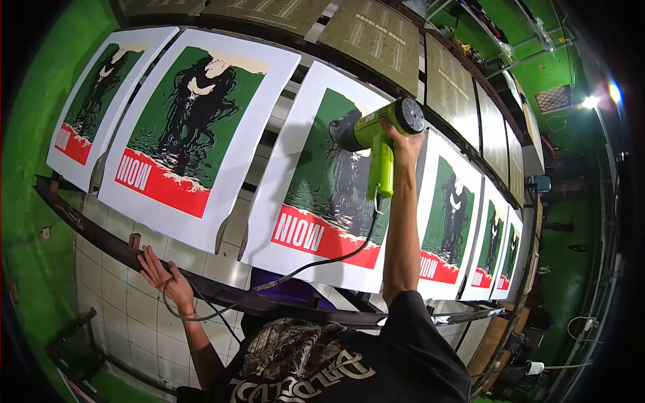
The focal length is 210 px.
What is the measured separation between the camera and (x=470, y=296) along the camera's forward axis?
0.794m

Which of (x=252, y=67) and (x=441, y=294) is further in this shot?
(x=441, y=294)

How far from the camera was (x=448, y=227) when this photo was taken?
707 mm

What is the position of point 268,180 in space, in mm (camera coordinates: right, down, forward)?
(-116, -67, 506)

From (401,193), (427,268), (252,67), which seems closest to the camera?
(401,193)

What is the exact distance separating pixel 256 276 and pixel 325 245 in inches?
10.15

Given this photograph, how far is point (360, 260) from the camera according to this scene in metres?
0.590

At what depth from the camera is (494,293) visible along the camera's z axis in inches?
35.60

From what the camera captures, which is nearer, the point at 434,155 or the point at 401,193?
the point at 401,193

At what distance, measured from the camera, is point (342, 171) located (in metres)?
0.569

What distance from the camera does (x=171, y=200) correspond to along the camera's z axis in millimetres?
430

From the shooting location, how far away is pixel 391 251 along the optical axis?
395mm

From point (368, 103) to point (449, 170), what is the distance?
43.7 centimetres

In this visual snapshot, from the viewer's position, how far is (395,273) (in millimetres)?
383

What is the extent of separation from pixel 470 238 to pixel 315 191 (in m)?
0.776

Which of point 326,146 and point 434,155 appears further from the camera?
point 434,155

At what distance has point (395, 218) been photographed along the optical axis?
0.386 meters

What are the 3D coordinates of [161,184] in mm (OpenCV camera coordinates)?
(-393, -58, 421)

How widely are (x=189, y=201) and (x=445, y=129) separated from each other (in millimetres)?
1062

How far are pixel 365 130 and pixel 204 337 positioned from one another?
589mm

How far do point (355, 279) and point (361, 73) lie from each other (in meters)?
0.761

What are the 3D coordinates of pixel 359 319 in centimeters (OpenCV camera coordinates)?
(13.3, 33.6, 54.5)

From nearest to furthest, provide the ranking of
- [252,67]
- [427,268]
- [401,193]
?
[401,193] < [252,67] < [427,268]
